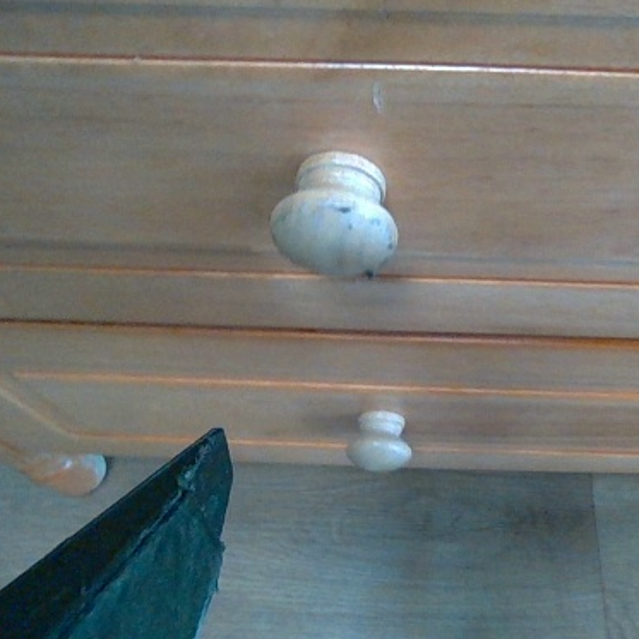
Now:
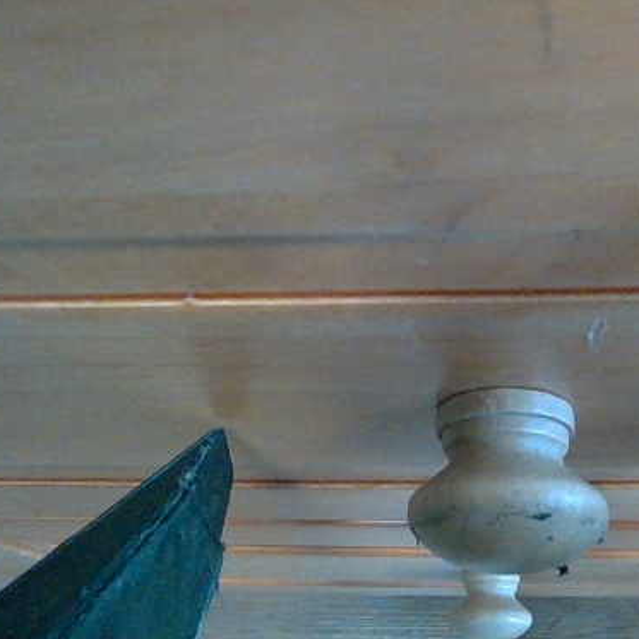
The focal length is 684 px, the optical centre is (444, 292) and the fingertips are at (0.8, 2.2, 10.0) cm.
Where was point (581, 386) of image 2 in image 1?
[384, 151]
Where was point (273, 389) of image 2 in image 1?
[191, 147]
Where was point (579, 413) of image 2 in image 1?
[389, 180]
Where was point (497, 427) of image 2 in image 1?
[331, 173]
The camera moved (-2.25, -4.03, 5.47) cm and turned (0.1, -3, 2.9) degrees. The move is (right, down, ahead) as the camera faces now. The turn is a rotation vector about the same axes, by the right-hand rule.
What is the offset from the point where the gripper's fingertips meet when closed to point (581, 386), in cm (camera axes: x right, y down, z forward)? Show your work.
In image 1: (384, 151)
Lens distortion: small
Corrected for the turn = (384, 151) rotated by (-0.1, 3, -2.9) degrees = (413, 155)
Parallax in y = 155 − 386 = -231 px
Pixels from centre = 155 − 292 = -137 px
Depth = (focal length × move down − pixels from centre × move ahead) / parallax = (684 × (-4.03) − (-137) × 5.47) / (-231) = (-2756.52 − (-749.39)) / (-231) = -2007.13 / (-231) = 8.7 cm
Right of the camera = (x − centre x) × depth / focal length = (581 − 444) × 8.7 / 684 = 1.7 cm
Down from the camera = (y − centre y) × depth / focal length = (386 − 292) × 8.7 / 684 = 1.2 cm
Offset = (right, down, depth) − fingertips = (1.7, 1.2, 8.7) − (0.8, 2.2, 10.0) = (0.9, -1.0, -1.3) cm
Between the fingers? maybe
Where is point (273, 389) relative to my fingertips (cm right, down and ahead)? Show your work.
In image 1: (191, 147)
Lens distortion: small
Corrected for the turn = (191, 147) rotated by (-0.1, 3, -2.9) degrees = (224, 163)
Parallax in y = 163 − 389 = -226 px
Pixels from centre = 163 − 292 = -129 px
Depth = (focal length × move down − pixels from centre × move ahead) / parallax = (684 × (-4.03) − (-129) × 5.47) / (-226) = (-2756.52 − (-705.63)) / (-226) = -2050.89 / (-226) = 9.1 cm
Right of the camera = (x − centre x) × depth / focal length = (273 − 444) × 9.1 / 684 = -2.3 cm
Down from the camera = (y − centre y) × depth / focal length = (389 − 292) × 9.1 / 684 = 1.3 cm
Offset = (right, down, depth) − fingertips = (-2.3, 1.3, 9.1) − (0.8, 2.2, 10.0) = (-3.1, -0.9, -0.9) cm
Between the fingers? maybe
